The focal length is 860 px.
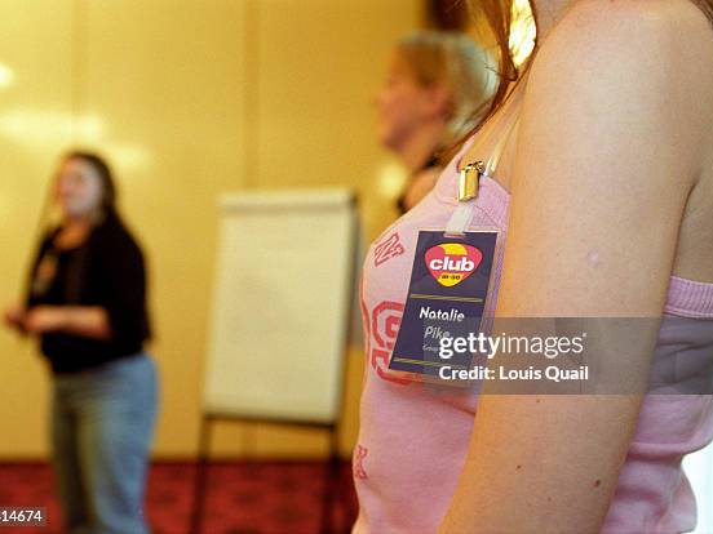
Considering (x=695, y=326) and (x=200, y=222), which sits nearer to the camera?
(x=695, y=326)

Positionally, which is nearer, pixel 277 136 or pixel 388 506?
pixel 388 506

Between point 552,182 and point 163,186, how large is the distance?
4.62 metres

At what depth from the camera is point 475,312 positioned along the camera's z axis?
21.3 inches

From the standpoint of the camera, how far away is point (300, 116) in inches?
201

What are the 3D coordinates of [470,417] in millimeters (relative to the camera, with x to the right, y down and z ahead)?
(79, 104, 594)

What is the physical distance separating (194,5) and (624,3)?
325 centimetres

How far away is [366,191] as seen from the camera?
5114 millimetres

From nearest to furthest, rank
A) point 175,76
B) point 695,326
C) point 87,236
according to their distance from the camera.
point 695,326
point 87,236
point 175,76

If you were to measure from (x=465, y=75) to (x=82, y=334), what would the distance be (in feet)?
4.45

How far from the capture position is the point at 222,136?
16.5 ft

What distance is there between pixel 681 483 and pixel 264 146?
180 inches

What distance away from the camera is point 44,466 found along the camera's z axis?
14.3 feet

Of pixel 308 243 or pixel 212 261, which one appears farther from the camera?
pixel 212 261

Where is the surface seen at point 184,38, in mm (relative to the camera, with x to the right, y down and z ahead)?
(-927, -1233, 4636)

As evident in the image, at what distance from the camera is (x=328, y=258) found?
3.03 m

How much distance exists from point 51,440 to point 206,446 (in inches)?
23.1

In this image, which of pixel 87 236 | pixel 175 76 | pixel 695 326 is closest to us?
pixel 695 326

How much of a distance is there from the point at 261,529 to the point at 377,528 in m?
3.23

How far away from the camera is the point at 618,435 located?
1.57 feet

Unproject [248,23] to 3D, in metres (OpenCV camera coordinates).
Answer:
(-0.63, -1.42, 5.01)

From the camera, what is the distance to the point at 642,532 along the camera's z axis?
598 millimetres

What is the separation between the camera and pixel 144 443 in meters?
2.66
